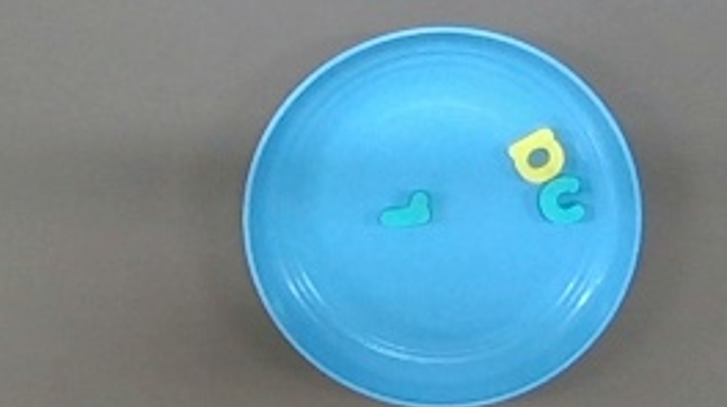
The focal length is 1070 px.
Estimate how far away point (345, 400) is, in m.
0.581
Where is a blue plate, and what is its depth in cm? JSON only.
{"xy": [444, 213], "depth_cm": 54.7}
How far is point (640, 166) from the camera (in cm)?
54.3
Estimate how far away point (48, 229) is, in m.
0.565
